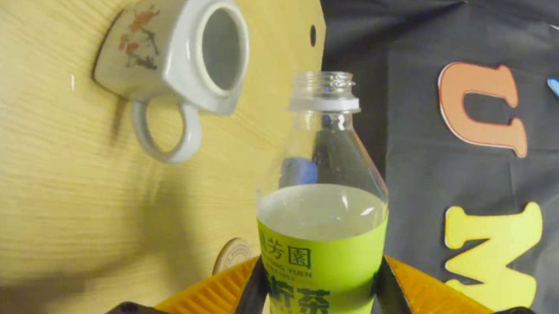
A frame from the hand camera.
| point (426, 164) camera distance | 61.8 cm. |
| sensor-to-point (518, 22) distance | 66.6 cm. |
| point (426, 164) ↔ point (381, 35) distance | 50.3 cm. |
| shallower of point (555, 212) and point (388, 7) | Point (555, 212). |
| point (337, 182) distance from viewpoint | 10.5 cm. |
| point (381, 35) z-depth | 77.0 cm. |
| point (420, 195) camera distance | 59.6 cm. |
| est. distance point (337, 182) to point (555, 212) | 85.3 cm. |
